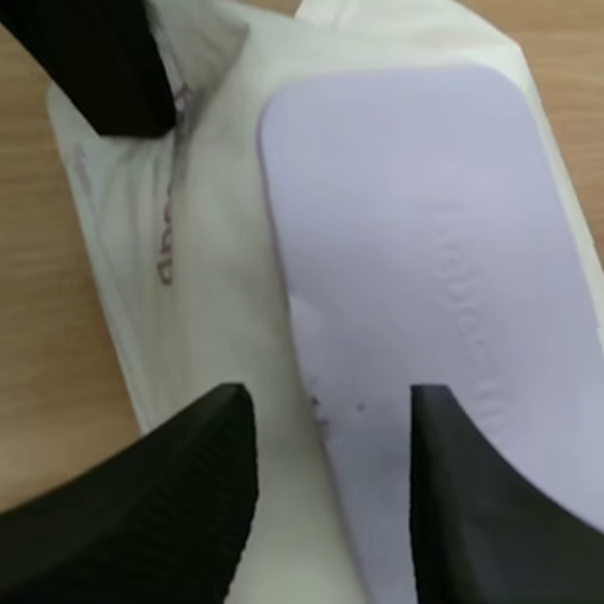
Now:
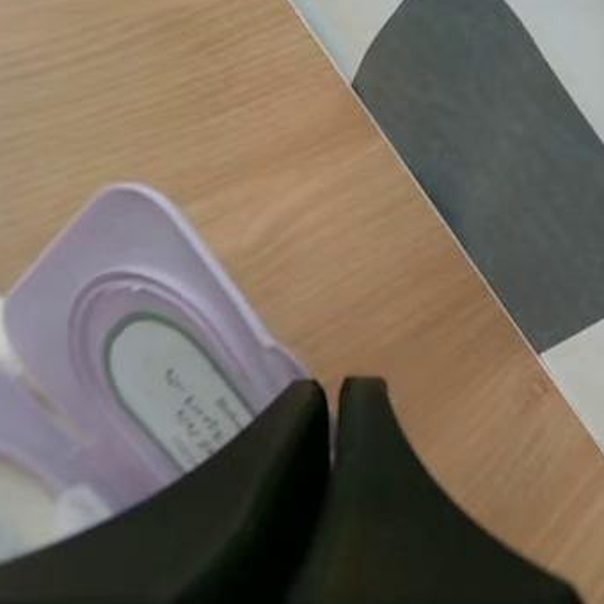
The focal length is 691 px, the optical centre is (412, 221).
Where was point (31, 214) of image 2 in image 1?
hidden
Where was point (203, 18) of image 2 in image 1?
out of view
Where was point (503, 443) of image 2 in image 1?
out of view
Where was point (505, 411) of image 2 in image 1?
out of view
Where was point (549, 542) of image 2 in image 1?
out of view
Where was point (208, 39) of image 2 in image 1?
out of view
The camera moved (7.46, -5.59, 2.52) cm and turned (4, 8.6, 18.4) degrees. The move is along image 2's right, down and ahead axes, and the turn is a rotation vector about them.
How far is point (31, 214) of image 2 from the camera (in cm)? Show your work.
Match in image 1: hidden, so can't triangulate
Estimated depth ≈ 21.9 cm
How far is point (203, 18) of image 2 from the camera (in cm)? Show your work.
Match in image 1: out of view, so can't triangulate
Estimated depth ≈ 27.9 cm
